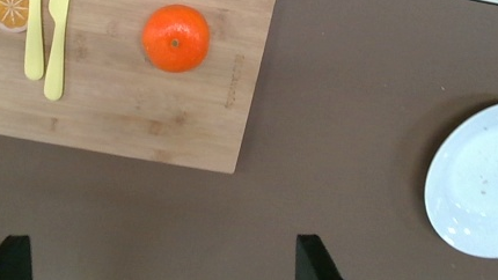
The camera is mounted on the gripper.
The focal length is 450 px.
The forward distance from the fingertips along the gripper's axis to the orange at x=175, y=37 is 31.0 cm.
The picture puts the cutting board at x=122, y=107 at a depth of 54.9 cm.
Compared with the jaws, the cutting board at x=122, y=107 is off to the left.
